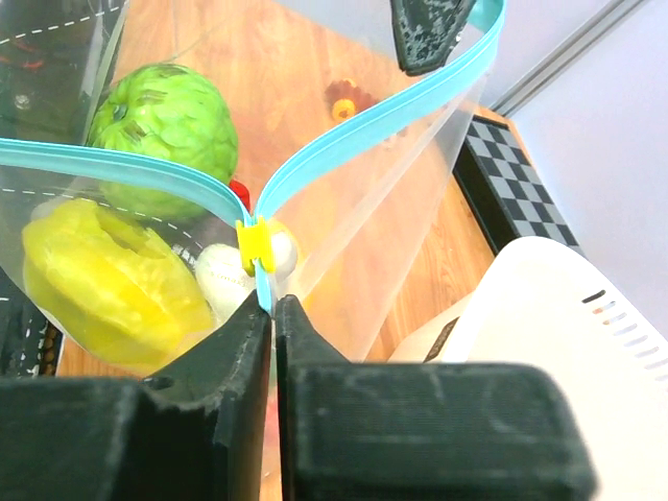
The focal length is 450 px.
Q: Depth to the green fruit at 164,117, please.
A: ~17.4 cm.
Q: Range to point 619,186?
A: ~72.5 cm.
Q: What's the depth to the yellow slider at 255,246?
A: ~11.7 cm.
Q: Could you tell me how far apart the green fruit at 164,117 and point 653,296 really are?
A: ~71.3 cm.
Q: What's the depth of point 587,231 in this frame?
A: ~75.3 cm.
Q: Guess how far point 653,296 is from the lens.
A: ~65.9 cm.
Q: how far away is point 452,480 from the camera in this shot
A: ~3.1 cm.
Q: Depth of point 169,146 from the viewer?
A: ~17.2 cm.
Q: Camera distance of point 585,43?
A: ~80.1 cm.
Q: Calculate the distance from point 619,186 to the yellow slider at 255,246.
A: ~76.6 cm.
